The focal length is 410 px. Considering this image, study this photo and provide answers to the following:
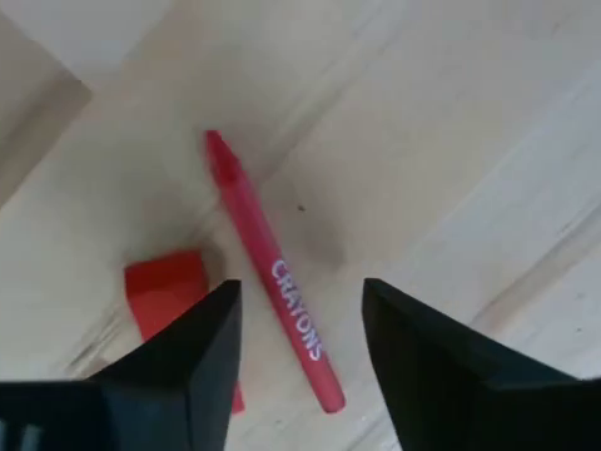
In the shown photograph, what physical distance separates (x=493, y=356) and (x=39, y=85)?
10.7 cm

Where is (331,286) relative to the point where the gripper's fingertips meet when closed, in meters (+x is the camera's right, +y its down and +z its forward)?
(0.006, -0.002, 0.004)

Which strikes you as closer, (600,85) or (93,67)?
(93,67)

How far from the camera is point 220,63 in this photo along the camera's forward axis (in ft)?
0.306

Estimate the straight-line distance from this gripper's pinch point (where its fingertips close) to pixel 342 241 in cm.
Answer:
1.7

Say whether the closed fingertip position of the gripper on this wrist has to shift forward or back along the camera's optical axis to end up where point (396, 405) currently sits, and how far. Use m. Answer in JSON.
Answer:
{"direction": "back", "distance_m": 0.022}

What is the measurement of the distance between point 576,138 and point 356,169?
0.061 metres

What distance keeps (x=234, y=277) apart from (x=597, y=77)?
10.8cm

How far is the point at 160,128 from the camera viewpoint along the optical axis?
3.72 inches

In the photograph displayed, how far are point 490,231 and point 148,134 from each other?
0.095 meters

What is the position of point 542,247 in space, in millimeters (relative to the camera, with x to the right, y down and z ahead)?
(69, 6, 122)

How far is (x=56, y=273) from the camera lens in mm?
99

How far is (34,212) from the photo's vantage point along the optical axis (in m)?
0.094

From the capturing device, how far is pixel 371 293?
0.101 m

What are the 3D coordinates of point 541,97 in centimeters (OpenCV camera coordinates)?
(6.2, -3.3, 11.0)

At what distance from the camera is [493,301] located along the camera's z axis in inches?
4.88

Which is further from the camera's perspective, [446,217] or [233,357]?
[446,217]

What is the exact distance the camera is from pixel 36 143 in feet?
0.296

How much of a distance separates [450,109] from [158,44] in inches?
2.87

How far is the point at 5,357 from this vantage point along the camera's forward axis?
10.2 centimetres

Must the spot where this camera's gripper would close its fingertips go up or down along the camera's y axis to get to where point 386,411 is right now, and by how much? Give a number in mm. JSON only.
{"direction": "down", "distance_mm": 39}

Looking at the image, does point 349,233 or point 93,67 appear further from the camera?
point 349,233

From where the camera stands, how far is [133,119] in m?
0.093

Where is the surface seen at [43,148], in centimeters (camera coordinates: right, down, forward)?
(-6.1, -1.8, 9.1)

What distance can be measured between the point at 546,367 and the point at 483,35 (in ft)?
0.257
